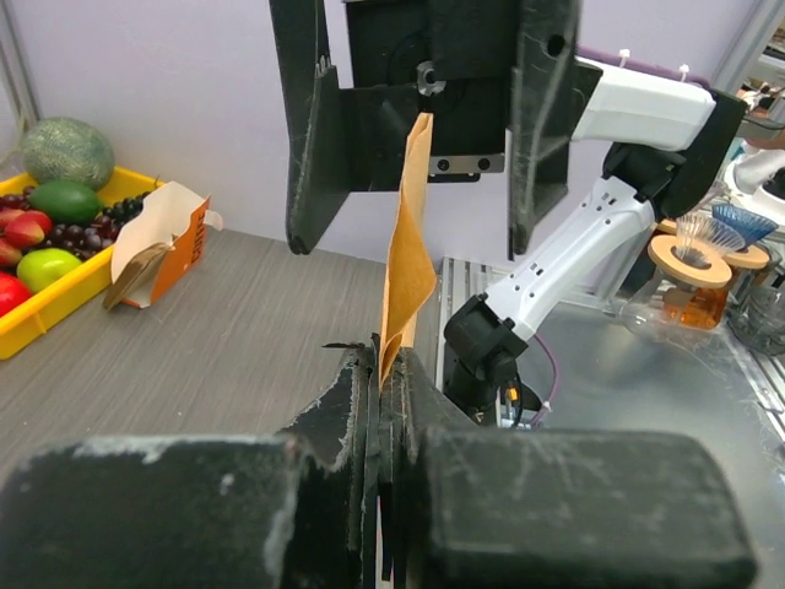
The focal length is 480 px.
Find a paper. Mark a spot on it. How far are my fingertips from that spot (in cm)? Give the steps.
Where the fingertips would meet: pixel (382, 356), depth ≈ 14.9 cm
Paper: pixel (410, 279), depth ≈ 12.3 cm
Forward = object depth - fingertip depth = 12.3 - 14.9 = -2.6 cm
Right of the fingertips ≈ 0.8 cm
Down from the fingertips ≈ -2.3 cm
Total distance = √(forward² + right² + down²) = √((-2.6)² + 0.8² + (-2.3)²) = 3.6 cm
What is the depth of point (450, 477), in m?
0.033
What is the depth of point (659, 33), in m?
0.614
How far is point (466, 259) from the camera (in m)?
0.880
